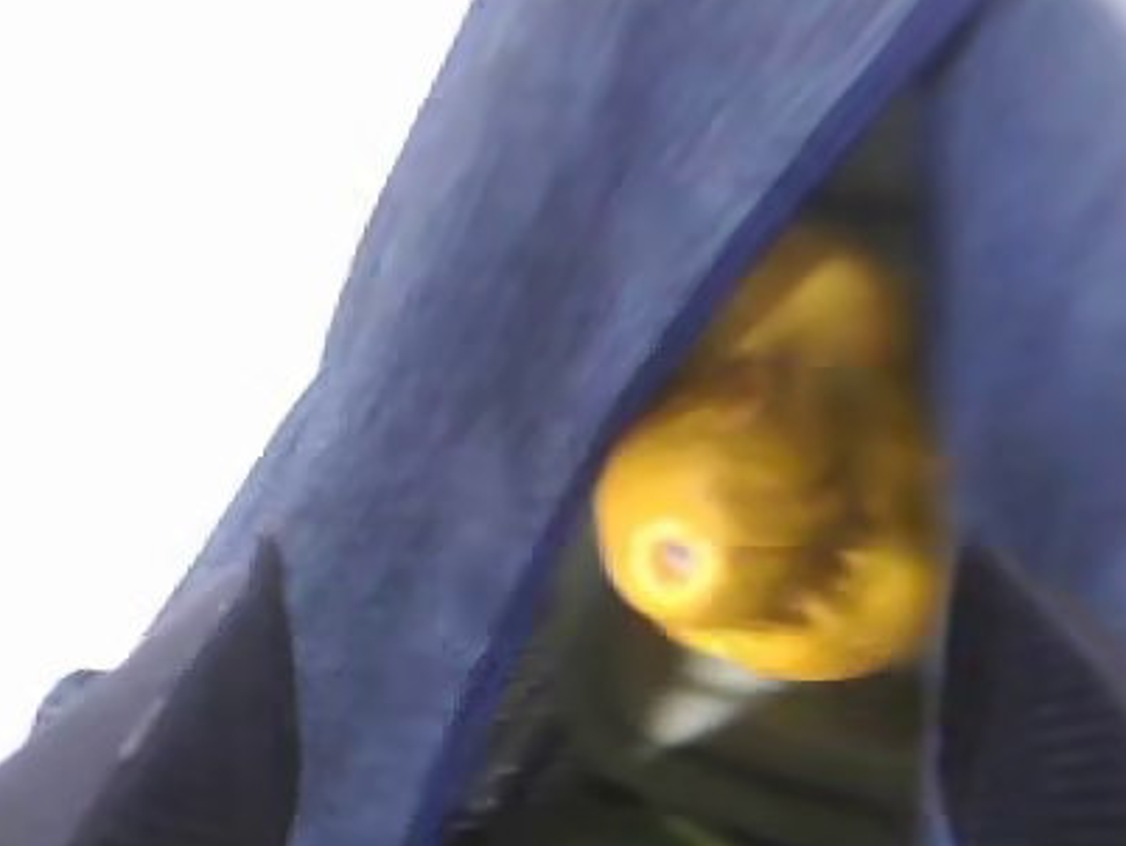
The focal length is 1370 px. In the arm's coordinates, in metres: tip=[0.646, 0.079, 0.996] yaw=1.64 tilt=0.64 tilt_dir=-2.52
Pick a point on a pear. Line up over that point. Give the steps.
Pear: pixel (777, 528)
Where the gripper would land: (780, 599)
Gap right in the image: about 0.001 m
Gap up in the image: about 0.009 m
Image right, in the arm's axes = (cos(yaw), sin(yaw)) = (cos(1.64), sin(1.64)) = (-0.069, 0.998)
Image up, in the arm's axes = (-sin(yaw), cos(yaw)) = (-0.998, -0.069)
Move = gap right * image right + gap up * image up = 0.001 * (-0.069, 0.998) + 0.009 * (-0.998, -0.069) = (-0.009, 0.000) m
New position = tip + move = (0.646, 0.079) + (-0.009, 0.000) = (0.637, 0.079) m
Length of the move = sqrt((-0.009)^2 + 0.000^2) = 0.009 m
Lined up before moving (within 0.02 m)? 0.009 < 0.02, so yes
